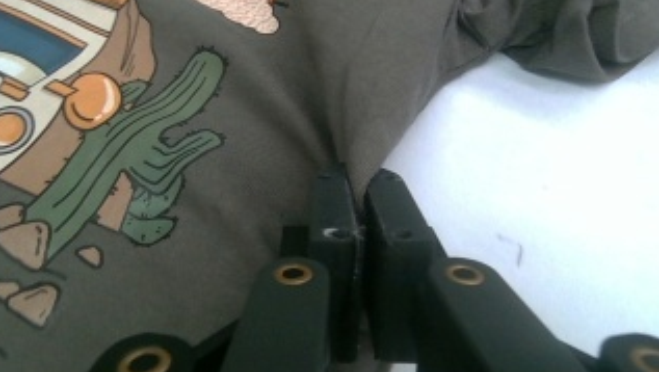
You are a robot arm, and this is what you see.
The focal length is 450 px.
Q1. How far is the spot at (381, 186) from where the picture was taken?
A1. roughly 3.8 inches

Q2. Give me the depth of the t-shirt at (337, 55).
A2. roughly 5.2 inches

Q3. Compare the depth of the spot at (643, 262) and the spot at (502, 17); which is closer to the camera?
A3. the spot at (643, 262)

